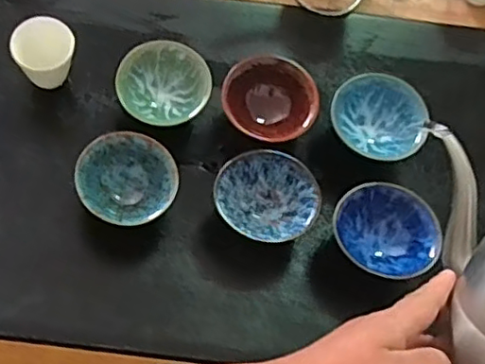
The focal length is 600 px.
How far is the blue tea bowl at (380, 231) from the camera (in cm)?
51.3
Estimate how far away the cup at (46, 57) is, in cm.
54.9
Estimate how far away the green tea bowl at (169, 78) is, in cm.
55.6
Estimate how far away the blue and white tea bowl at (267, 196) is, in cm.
51.9
